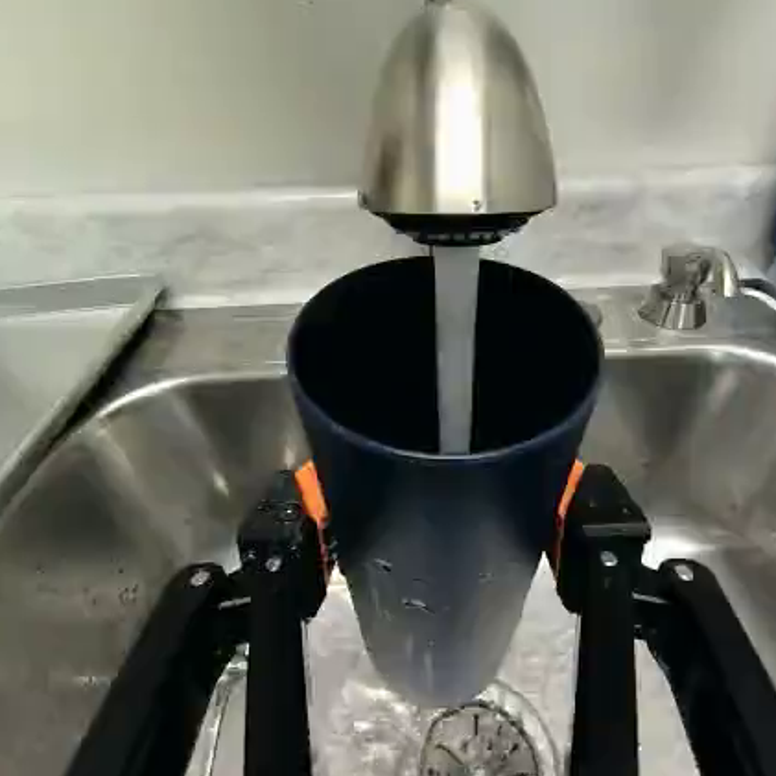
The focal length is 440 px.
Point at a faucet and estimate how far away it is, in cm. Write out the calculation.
Position in the image: (675, 305)
Edge pixels: (676, 329), (710, 247)
Apparent span = √((710 − 676)² + (329 − 247)²) = 89 px
Real span ≈ 6.8 cm
Depth = focal length × real span ÷ apparent span = 440 × 6.8 ÷ 89 = 33.6 cm
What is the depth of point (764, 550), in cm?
36.5
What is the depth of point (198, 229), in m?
0.393
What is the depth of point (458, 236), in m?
0.109
